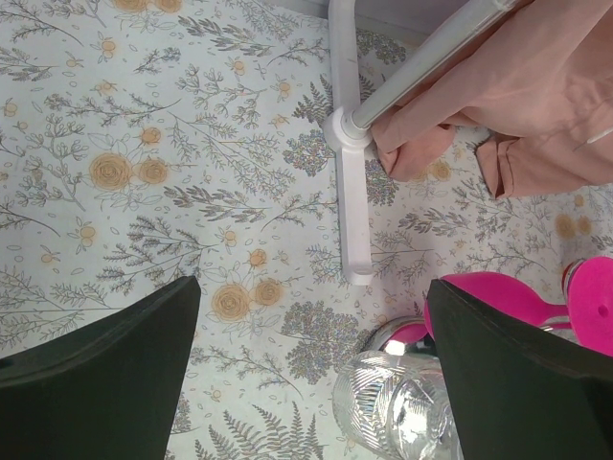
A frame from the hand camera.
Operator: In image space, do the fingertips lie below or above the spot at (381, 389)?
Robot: above
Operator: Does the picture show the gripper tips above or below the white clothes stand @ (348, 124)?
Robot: below
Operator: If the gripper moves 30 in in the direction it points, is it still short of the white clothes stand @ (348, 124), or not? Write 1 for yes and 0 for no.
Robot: 0
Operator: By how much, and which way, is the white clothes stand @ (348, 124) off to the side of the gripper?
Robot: 3.3 cm right
